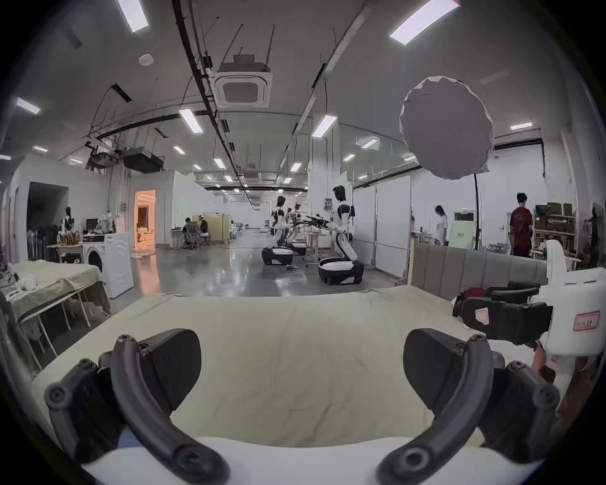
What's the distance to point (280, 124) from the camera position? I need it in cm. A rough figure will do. 627
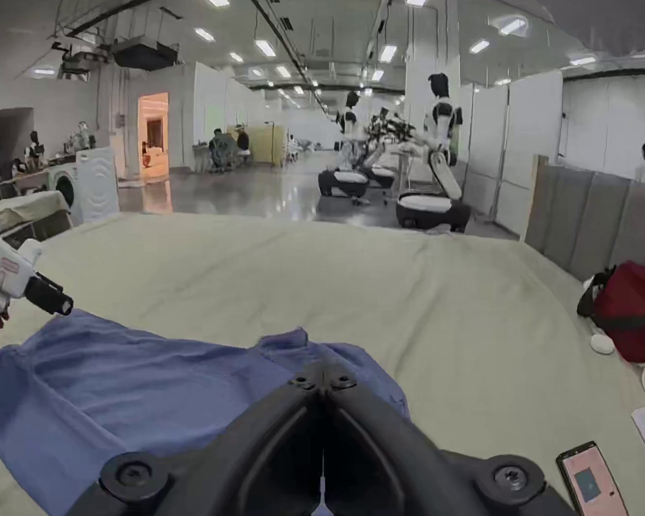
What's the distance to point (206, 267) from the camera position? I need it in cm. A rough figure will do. 66
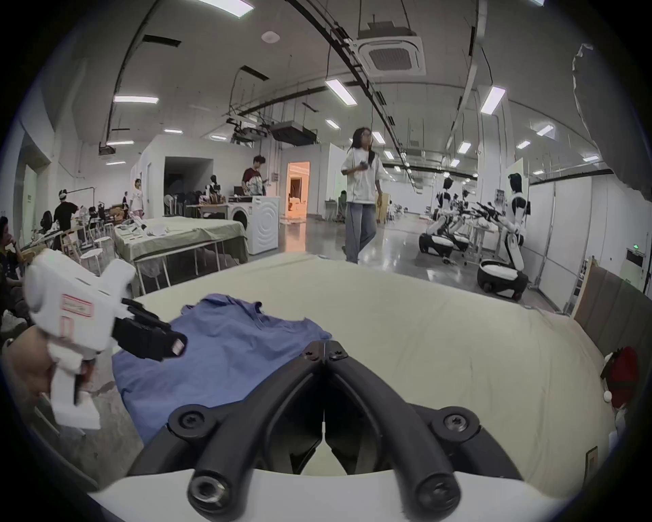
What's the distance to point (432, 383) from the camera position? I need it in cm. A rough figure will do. 34
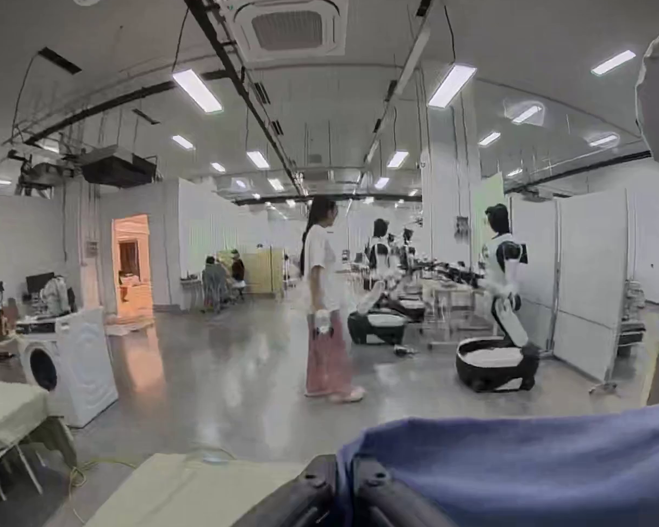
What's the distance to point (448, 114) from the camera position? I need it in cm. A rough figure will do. 563
